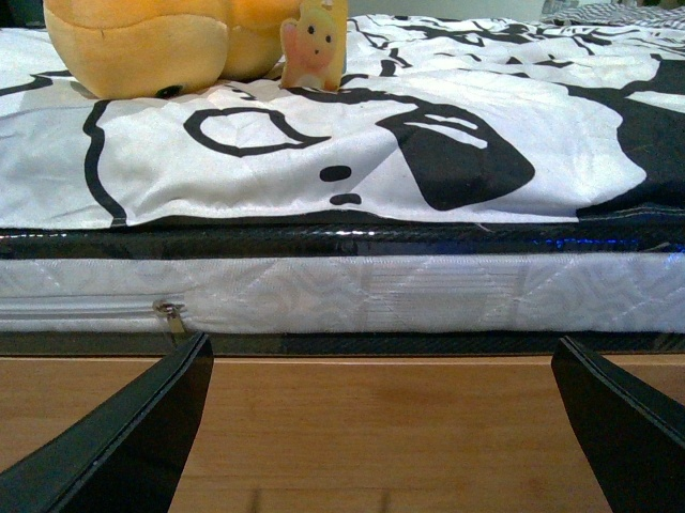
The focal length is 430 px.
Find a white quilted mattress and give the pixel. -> (x=428, y=294)
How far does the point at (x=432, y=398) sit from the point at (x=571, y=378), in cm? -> Around 18.8 cm.
